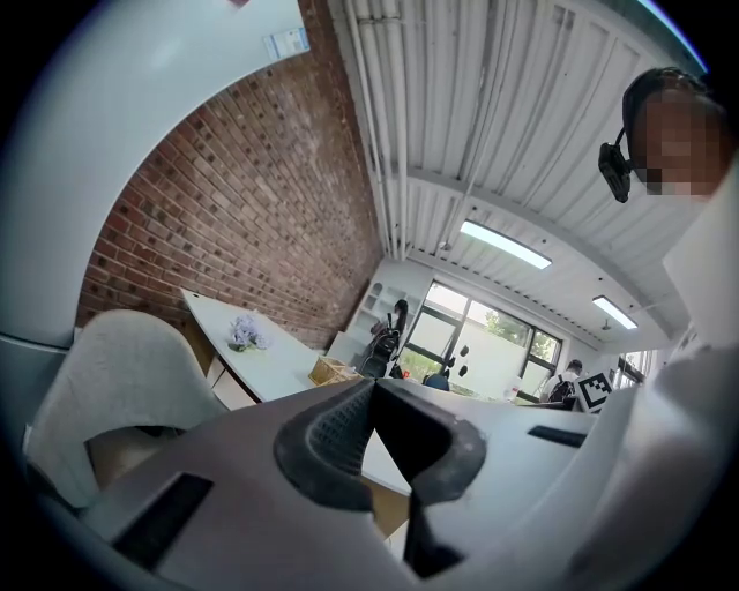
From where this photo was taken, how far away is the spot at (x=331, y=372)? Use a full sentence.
Relative to the camera, the spot at (x=331, y=372) sits at a depth of 595 mm.

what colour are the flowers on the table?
Pale purple

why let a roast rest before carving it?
Resting helps the meat hold on to its juices, so less runs out when you cut it.

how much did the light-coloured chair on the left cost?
Can't tell the chair's price from a photo.

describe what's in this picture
A fisheye view past dark gripper jaws shows a room with a brick wall, a white table with flowers and a basket on it, a light chair, windows and a couple of people.

